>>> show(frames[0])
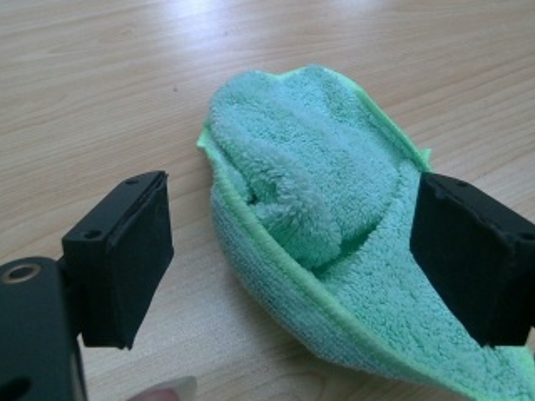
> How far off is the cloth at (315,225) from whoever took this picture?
15.7 cm
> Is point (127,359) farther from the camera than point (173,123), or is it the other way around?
Point (173,123)
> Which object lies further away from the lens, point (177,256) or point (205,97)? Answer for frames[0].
Point (205,97)
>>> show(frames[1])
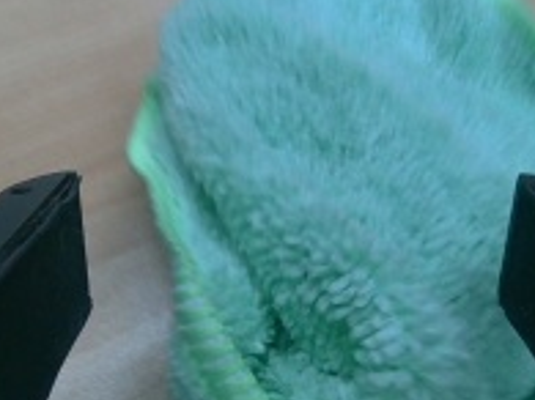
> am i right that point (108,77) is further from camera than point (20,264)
Yes
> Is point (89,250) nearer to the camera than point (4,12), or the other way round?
Point (89,250)
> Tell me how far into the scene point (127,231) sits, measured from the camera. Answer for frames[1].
15.2 cm
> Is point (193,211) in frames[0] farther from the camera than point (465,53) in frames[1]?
Yes
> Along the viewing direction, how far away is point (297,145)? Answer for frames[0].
18.2 cm
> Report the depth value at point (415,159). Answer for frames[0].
21.1 cm
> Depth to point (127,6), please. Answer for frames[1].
19.0 cm
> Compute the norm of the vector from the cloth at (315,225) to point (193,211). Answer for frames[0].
7.8 cm
